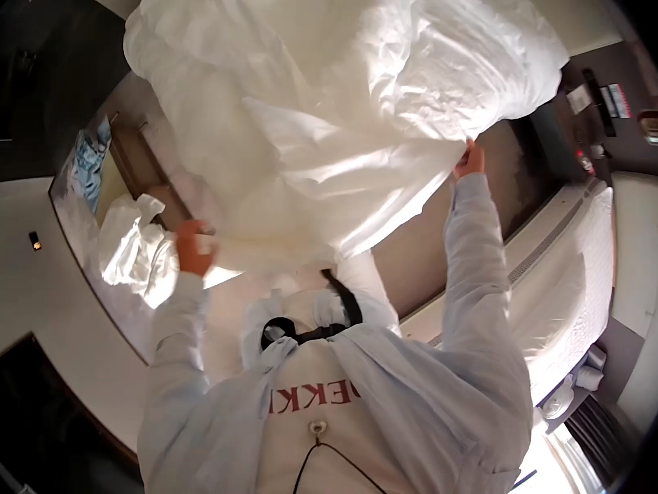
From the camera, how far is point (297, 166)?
524 millimetres

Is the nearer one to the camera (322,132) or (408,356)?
(408,356)

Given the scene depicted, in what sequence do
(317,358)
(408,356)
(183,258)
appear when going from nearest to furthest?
(408,356) → (317,358) → (183,258)

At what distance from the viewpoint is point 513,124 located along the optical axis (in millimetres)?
1266

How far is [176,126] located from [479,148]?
2.828 ft

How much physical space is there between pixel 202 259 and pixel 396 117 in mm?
623

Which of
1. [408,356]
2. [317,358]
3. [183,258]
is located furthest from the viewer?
[183,258]

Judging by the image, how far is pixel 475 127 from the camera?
689 mm

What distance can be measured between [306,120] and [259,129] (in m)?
0.12

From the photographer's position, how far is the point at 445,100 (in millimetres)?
626

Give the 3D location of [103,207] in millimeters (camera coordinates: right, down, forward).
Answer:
(-1117, -193, 869)

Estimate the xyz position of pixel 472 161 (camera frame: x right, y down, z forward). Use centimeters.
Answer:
(29.4, -17.0, 43.1)

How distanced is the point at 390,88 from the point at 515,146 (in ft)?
4.23

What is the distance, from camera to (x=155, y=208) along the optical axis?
36.97 inches

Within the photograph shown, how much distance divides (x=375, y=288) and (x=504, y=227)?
3.909ft

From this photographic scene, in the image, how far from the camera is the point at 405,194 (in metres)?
0.49

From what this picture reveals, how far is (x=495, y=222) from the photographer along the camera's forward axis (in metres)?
0.37

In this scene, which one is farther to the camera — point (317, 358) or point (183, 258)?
point (183, 258)

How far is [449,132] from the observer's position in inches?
26.18

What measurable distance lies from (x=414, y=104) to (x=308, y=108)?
35.3cm

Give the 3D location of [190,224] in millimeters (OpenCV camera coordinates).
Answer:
(-307, -50, 500)

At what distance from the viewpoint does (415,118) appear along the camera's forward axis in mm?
641
